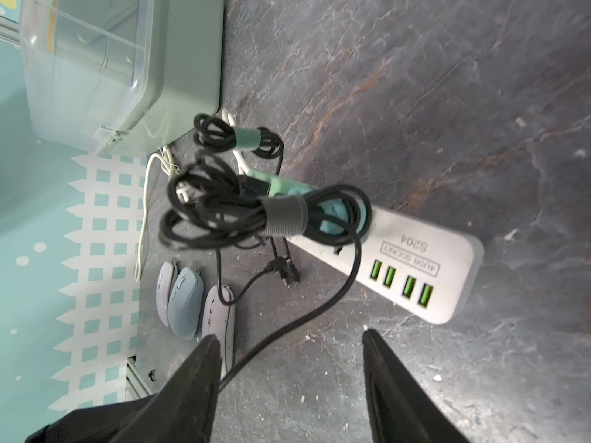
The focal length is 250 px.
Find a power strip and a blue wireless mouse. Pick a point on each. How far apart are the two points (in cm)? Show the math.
Power strip: at (421, 260), depth ≈ 14.6 cm
Blue wireless mouse: at (187, 291), depth ≈ 37.9 cm
Difference across the image ≈ 24.7 cm
Depth difference = 37.9 - 14.6 = 23.3 cm
Distance = sqrt(difference across the image^2 + depth difference^2) = sqrt(24.7^2 + 23.3^2) = 34.0 cm
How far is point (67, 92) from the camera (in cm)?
33.6
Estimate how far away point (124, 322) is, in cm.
67.8
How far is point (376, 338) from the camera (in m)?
0.087
